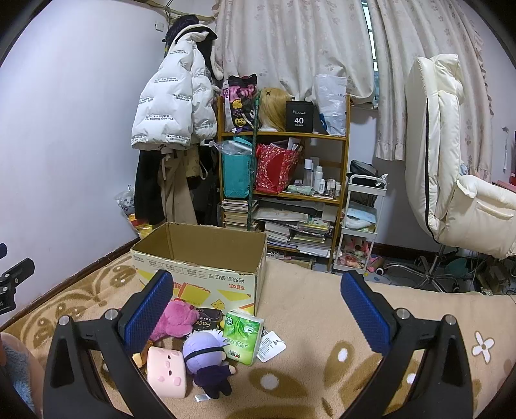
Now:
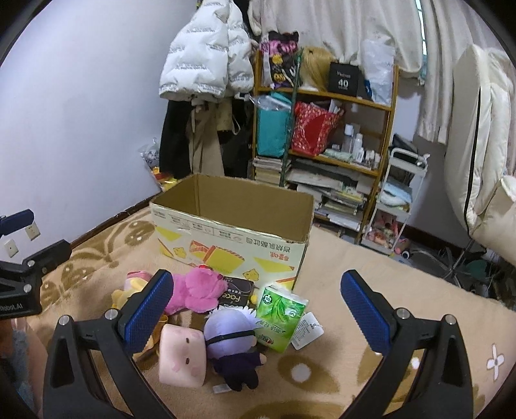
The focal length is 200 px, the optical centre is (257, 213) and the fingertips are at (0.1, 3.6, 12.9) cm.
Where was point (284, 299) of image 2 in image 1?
[242, 319]
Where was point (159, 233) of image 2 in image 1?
[140, 275]
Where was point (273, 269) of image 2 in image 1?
[235, 298]
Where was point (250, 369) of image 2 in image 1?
[223, 379]
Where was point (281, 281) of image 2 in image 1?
[243, 307]
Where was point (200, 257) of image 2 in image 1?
[175, 293]
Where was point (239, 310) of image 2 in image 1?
[209, 332]
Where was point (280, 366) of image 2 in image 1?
[251, 377]
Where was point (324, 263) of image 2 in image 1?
[285, 290]
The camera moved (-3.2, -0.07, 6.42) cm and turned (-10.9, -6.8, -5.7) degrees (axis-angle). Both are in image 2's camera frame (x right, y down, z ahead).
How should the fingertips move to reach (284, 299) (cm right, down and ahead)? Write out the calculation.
In image 1: (242, 319)
Lens distortion: too large to triangulate
Depth by eye ≈ 20.8 cm
Right of the camera ≈ 3.1 cm
Down from the camera ≈ 9.7 cm
From the fingertips = (right, down, depth) − fingertips = (3.1, 9.7, 20.8) − (0.1, 3.6, 12.9) = (3.0, 6.1, 7.9) cm
If I closed now, would that point be between the fingertips? no
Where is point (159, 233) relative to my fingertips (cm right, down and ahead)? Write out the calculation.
In image 1: (140, 275)
Lens distortion: too large to triangulate
Depth by eye ≈ 30.9 cm
Right of the camera ≈ -16.5 cm
Down from the camera ≈ 3.3 cm
From the fingertips = (right, down, depth) − fingertips = (-16.5, 3.3, 30.9) − (0.1, 3.6, 12.9) = (-16.6, -0.3, 18.0) cm
If I closed now, would that point be between the fingertips? no
